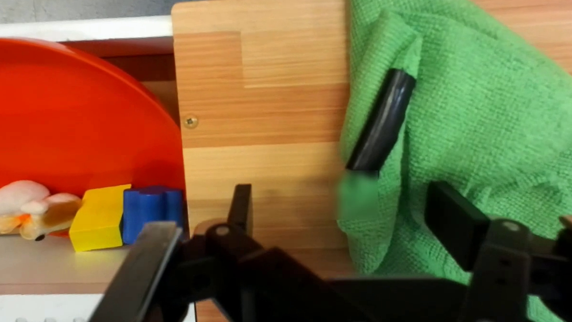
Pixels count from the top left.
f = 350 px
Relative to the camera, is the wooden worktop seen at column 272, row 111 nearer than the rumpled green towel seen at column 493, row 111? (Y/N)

N

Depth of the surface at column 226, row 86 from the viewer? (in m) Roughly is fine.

Approximately 0.19 m

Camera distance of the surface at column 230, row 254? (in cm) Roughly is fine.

Approximately 10 cm

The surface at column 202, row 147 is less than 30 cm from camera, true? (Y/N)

Y

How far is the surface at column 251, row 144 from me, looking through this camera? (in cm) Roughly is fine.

Approximately 20 cm

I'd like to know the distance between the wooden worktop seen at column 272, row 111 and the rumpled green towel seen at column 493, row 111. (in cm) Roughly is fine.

Approximately 11 cm

